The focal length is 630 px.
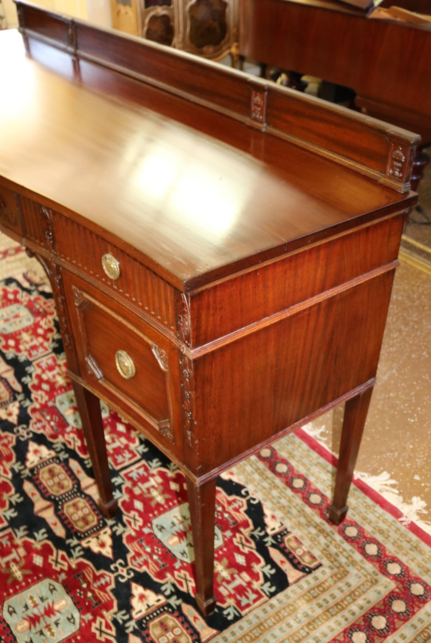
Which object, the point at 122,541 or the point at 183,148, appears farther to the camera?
the point at 122,541

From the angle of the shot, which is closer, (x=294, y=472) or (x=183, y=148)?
(x=183, y=148)

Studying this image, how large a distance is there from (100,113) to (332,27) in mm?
1787

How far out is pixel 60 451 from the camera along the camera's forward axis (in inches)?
90.2

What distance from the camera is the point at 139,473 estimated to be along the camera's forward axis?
2193mm

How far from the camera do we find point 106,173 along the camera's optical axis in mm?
1457

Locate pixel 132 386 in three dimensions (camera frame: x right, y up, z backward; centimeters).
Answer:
(-20, -16, -150)

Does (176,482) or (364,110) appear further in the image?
(364,110)

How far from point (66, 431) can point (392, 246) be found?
4.81 ft

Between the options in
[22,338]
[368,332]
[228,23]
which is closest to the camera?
[368,332]

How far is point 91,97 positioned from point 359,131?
911mm

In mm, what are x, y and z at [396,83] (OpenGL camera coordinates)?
(826, 1085, -2865)

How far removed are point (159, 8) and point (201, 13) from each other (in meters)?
0.42

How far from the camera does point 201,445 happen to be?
134 centimetres

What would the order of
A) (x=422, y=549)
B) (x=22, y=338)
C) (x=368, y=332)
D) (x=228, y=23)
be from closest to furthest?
(x=368, y=332) < (x=422, y=549) < (x=22, y=338) < (x=228, y=23)

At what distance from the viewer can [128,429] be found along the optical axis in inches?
93.7

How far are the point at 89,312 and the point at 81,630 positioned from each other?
885mm

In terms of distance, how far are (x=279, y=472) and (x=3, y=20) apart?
5291mm

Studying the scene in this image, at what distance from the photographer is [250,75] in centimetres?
163

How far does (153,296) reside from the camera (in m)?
1.24

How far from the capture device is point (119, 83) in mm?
2057

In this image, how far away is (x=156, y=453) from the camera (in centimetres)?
228

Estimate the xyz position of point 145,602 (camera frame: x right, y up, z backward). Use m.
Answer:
(-0.20, -0.80, -1.78)
